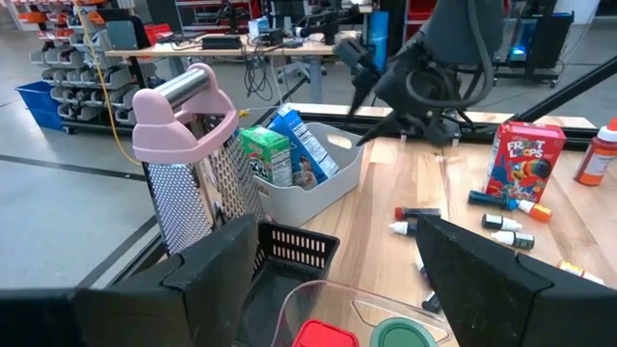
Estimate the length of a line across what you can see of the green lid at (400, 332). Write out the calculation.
Real span ~ 3.8 cm
Edge pixels: (373, 332), (428, 332)
Span in pixels = 428 - 373 = 55 px
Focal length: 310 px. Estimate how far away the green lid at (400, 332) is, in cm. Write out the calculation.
Depth = focal length * real span / span in pixels = 310 * 3.8 / 55 = 21.4 cm
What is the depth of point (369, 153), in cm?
65.4
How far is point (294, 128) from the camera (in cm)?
47.0
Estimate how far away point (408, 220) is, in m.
0.470
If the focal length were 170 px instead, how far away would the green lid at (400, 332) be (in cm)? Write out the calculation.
Depth = focal length * real span / span in pixels = 170 * 3.8 / 55 = 11.7 cm
